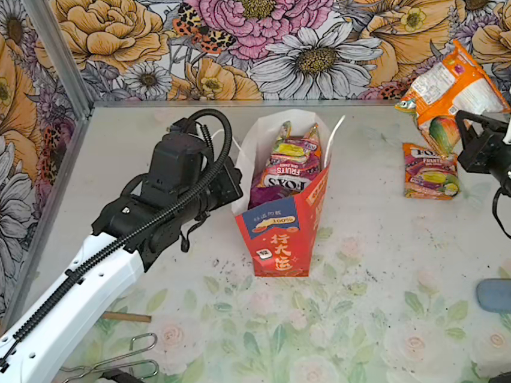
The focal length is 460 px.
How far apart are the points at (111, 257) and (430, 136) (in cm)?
48.8
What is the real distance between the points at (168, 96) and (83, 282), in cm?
85.1
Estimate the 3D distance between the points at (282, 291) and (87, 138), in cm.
65.1
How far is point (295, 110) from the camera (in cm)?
85.6
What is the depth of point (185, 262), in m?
0.952
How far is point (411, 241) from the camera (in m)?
0.979
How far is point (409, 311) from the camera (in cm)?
88.2
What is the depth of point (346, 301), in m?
0.896
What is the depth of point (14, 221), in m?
0.959
